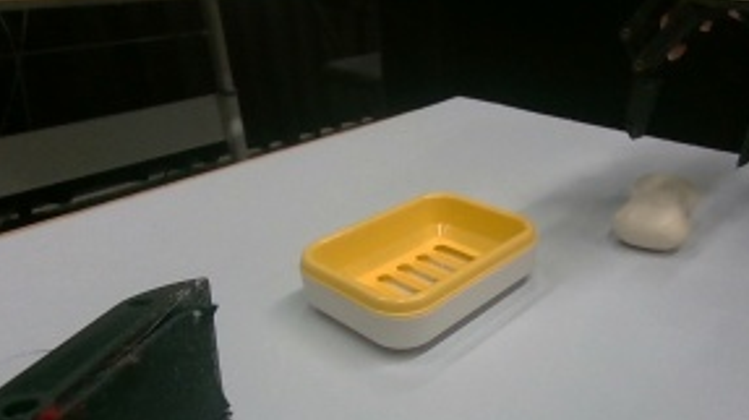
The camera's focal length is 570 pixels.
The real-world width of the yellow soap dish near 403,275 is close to 13.5 centimeters.
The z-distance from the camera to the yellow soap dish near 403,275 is 35.1 centimeters.
